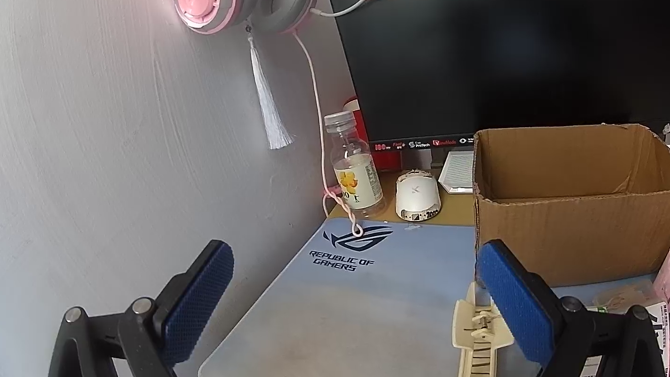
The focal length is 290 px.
* **max dimension of the bottle:** 0.140 m
* **object width the bottle:** 0.055 m
* **the bottle near (356, 171) to the clip near (476, 350) dist:** 0.272 m
* **distance from camera to the blue mouse mat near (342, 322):** 0.251 m
